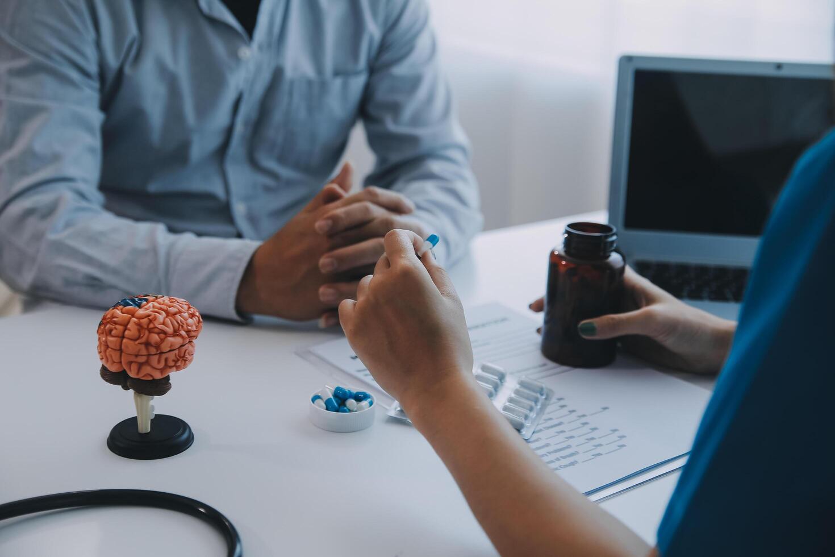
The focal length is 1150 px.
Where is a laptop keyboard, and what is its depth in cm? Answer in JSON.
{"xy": [696, 279], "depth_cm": 101.5}
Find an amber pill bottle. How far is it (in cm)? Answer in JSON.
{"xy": [582, 294], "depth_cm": 82.6}
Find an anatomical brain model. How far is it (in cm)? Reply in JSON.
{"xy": [146, 347], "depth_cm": 67.6}
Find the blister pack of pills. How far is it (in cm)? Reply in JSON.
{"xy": [508, 398], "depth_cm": 77.0}
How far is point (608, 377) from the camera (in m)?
0.829
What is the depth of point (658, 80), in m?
1.046
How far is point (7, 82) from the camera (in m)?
0.985
